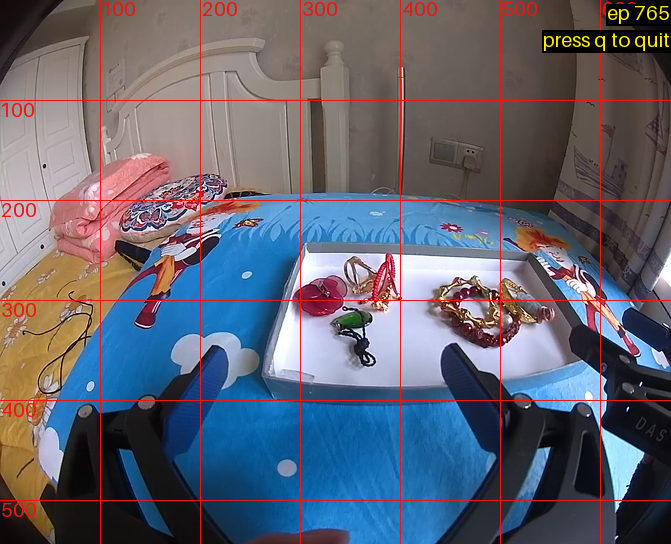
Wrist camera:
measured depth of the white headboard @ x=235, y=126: 777 millimetres
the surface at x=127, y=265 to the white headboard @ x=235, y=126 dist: 613 millimetres
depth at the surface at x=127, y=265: 637 millimetres
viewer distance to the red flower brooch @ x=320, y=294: 228 millimetres
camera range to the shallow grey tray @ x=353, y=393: 154 millimetres
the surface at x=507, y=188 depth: 693 millimetres
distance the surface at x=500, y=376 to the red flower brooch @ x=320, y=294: 174 millimetres
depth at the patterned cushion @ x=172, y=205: 567 millimetres
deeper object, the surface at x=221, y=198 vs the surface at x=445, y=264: The surface at x=221, y=198
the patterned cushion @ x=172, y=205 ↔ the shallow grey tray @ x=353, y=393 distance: 656 millimetres
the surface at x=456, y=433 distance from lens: 142 millimetres
